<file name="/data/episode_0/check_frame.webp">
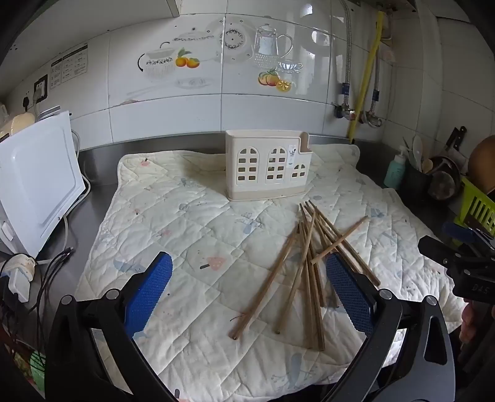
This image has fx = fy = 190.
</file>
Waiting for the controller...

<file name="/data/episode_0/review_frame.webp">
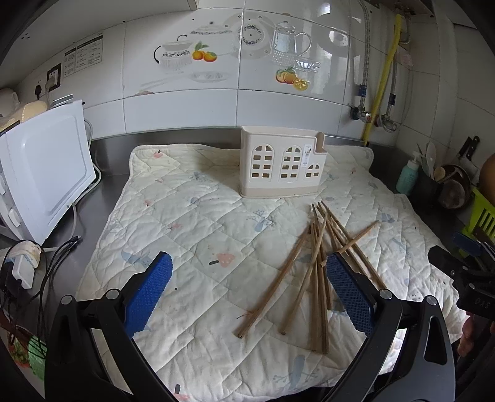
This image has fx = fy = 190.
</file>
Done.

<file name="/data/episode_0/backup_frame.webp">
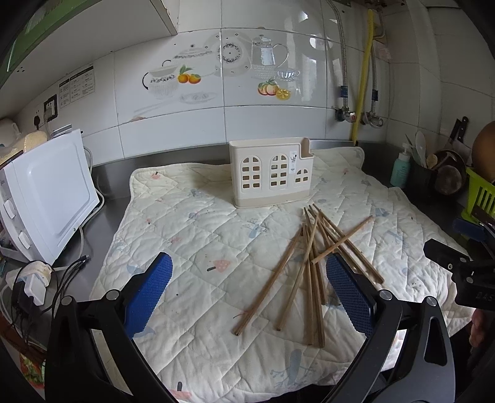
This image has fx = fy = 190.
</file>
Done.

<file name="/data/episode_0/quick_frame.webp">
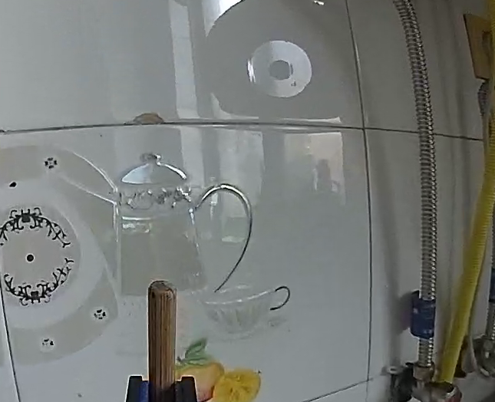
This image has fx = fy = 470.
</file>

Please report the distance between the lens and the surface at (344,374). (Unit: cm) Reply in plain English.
Its depth is about 44.0 centimeters.
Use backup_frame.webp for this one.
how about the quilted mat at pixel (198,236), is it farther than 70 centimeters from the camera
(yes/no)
No
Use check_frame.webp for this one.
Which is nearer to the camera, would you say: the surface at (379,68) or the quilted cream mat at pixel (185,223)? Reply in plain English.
The quilted cream mat at pixel (185,223), it seems.
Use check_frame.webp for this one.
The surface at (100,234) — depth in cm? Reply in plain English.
It's about 28.7 centimeters away.
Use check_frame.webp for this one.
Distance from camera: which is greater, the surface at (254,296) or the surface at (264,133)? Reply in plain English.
It would be the surface at (264,133).
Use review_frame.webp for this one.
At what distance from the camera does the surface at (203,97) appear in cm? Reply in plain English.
It's roughly 45.0 centimeters from the lens.
